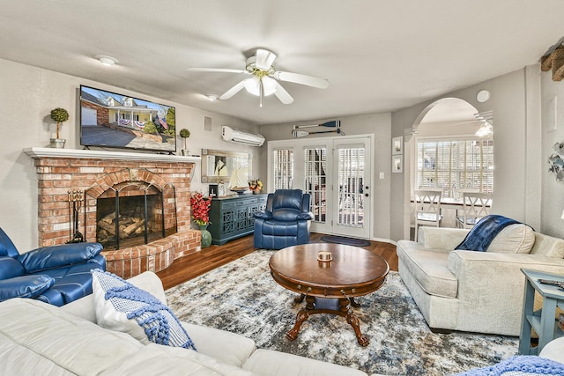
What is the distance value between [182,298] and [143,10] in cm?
246

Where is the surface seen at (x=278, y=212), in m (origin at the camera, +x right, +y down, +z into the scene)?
(-0.07, 0.42, 4.48)

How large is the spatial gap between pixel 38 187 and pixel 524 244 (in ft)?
15.6

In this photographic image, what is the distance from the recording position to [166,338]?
0.87 m

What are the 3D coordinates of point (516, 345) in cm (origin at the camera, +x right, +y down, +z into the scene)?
(170, 114, 189)

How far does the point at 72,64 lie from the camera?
2.83 meters

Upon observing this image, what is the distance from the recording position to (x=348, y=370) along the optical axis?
974 millimetres

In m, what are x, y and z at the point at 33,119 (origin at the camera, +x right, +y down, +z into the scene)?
(-2.74, -0.76, 2.88)

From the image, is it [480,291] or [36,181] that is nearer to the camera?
[480,291]

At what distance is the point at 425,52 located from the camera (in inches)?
97.4

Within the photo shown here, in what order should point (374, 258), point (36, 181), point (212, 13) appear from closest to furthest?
point (212, 13), point (374, 258), point (36, 181)

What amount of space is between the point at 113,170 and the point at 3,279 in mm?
1894

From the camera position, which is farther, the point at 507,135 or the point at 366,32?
the point at 507,135

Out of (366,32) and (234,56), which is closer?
(366,32)

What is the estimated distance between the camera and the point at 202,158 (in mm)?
4809

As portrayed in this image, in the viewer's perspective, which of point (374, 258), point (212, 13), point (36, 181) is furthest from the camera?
point (36, 181)

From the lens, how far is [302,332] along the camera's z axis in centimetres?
205

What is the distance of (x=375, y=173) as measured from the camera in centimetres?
510

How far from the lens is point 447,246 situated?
9.21 ft

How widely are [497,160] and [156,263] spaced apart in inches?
171

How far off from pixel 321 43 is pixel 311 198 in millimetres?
3830

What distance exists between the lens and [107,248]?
3350 millimetres

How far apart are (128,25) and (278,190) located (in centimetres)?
334
